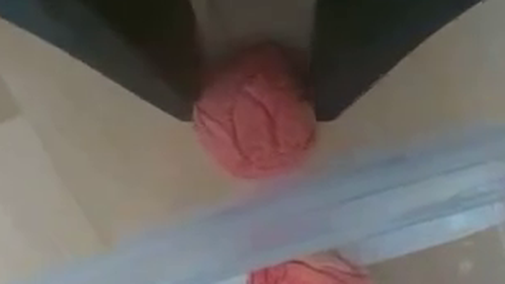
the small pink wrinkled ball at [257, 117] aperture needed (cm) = 2
